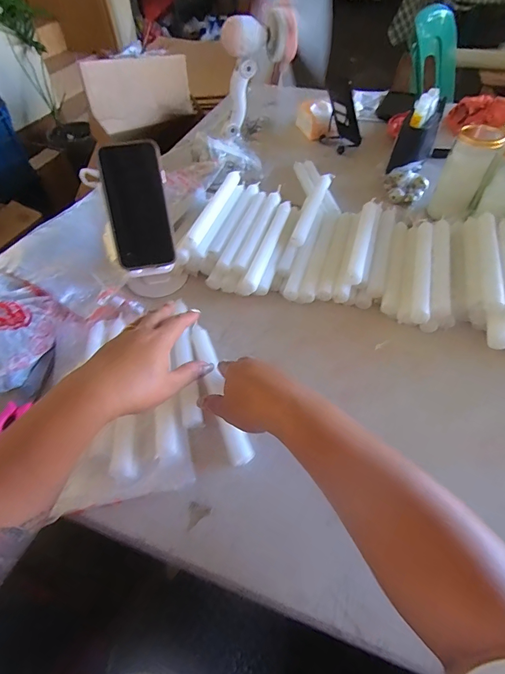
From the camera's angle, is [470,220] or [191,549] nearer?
[191,549]

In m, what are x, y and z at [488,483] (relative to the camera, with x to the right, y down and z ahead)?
(0.252, 0.156, 0.382)

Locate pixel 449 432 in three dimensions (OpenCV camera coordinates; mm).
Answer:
(225, 109, 410)

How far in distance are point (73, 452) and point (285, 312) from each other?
13.02 inches

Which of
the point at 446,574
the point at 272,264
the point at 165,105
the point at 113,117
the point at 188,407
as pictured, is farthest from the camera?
the point at 165,105

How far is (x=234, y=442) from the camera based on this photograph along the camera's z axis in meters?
0.399

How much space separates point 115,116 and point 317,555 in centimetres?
118.2

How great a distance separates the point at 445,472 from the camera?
15.58 inches

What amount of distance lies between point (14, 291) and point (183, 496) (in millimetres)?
338

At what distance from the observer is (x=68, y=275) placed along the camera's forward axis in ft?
1.640

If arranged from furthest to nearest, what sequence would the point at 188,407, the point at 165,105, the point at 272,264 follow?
the point at 165,105
the point at 272,264
the point at 188,407

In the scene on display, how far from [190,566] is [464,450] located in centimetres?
31.5

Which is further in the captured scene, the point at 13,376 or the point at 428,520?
the point at 13,376

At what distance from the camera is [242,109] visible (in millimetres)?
696

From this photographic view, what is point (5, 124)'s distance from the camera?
1628mm

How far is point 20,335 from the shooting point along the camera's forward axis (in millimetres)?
448

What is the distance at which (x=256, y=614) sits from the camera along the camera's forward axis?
1.503 ft

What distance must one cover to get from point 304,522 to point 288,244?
0.390 meters

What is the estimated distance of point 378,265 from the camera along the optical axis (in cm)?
53.4

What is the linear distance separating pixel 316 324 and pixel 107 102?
3.107ft

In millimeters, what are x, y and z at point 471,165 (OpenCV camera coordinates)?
(358, -279, 585)

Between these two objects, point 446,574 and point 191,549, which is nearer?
point 446,574

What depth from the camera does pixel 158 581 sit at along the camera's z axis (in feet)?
1.597
